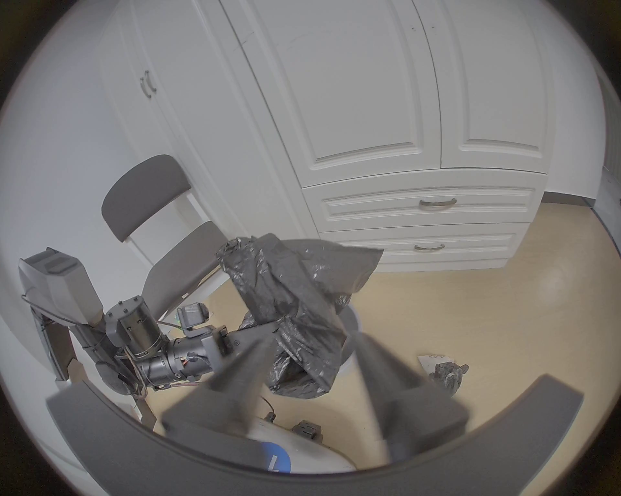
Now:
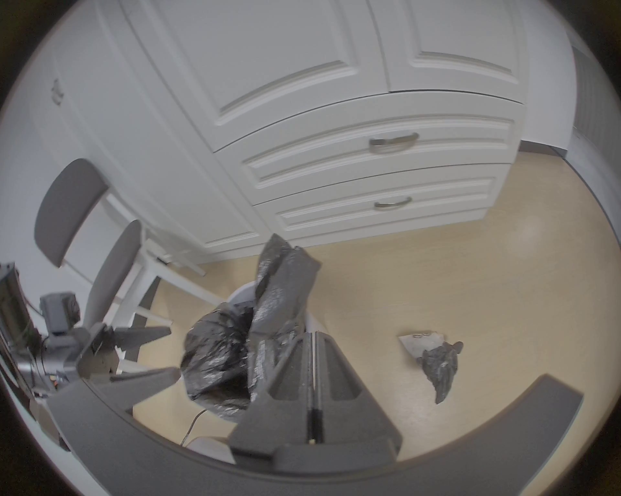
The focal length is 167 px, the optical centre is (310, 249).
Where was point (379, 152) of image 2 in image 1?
[425, 209]
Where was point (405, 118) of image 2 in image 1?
[447, 188]
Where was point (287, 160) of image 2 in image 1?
[356, 205]
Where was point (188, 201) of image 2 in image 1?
[264, 217]
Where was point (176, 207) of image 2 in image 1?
[251, 219]
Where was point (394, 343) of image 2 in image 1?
[413, 359]
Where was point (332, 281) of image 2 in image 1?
[370, 303]
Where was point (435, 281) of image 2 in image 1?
[454, 316]
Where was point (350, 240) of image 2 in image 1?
[388, 272]
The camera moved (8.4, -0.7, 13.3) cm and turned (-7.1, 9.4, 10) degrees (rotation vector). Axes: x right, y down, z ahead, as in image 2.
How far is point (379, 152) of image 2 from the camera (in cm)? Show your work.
In image 1: (425, 209)
Lens distortion: too large to triangulate
Depth by eye ≈ 32.6 cm
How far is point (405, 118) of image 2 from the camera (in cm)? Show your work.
In image 1: (447, 188)
Lens distortion: too large to triangulate
Depth by eye ≈ 25.5 cm
